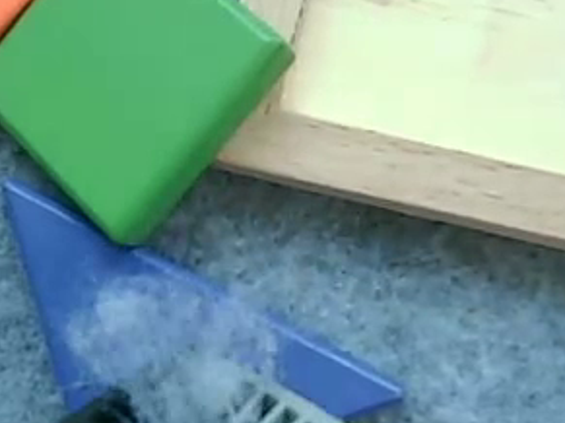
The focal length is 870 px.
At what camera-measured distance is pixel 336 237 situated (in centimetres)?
13.1

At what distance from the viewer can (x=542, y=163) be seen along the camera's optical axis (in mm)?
130

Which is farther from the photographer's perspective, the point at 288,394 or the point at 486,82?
the point at 486,82

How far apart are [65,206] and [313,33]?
0.146 ft

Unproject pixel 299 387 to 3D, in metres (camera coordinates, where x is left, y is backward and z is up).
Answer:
(-0.002, -0.121, -0.024)

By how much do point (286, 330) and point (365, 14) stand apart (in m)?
0.05

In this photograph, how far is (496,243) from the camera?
0.431 feet

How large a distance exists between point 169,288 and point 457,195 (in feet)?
0.14

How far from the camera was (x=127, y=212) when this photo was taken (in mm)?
118

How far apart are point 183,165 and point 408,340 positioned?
4.3 cm

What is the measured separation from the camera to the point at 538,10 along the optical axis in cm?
13.3

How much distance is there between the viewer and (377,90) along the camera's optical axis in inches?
5.15

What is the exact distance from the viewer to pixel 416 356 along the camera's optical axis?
0.425ft

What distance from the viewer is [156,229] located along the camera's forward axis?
0.429 feet

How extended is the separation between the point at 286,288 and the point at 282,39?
0.04 metres

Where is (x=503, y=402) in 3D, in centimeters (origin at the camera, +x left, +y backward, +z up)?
(-3.2, -12.9, -2.8)

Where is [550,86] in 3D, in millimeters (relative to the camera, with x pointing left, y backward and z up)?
(-39, -132, 18)

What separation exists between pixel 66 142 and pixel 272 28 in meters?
0.03

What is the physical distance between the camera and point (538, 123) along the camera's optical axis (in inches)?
5.15
